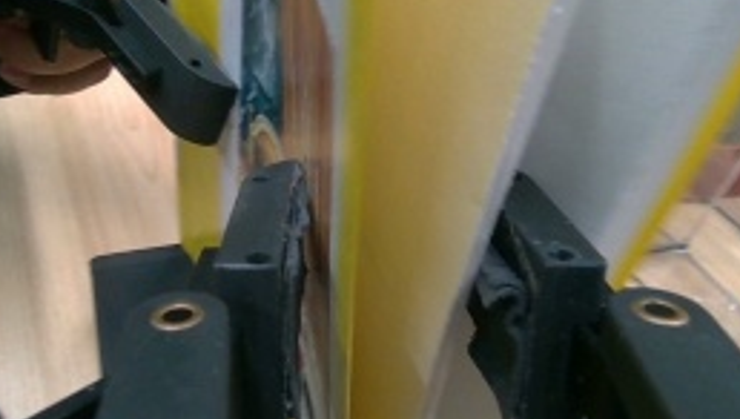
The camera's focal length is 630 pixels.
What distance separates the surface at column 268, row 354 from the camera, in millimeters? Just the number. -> 74
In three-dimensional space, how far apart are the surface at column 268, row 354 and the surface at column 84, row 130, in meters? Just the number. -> 0.319
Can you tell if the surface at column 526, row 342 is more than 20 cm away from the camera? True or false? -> false
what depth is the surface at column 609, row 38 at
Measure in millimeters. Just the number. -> 100
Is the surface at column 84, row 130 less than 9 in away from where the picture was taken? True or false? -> false
